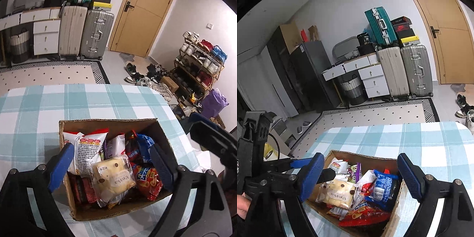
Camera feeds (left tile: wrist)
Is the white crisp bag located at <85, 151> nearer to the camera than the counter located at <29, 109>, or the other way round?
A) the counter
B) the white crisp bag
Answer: B) the white crisp bag
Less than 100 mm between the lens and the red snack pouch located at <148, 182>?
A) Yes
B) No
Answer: B) No
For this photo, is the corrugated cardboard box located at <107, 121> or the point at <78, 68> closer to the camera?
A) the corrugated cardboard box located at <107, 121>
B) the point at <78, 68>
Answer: A) the corrugated cardboard box located at <107, 121>
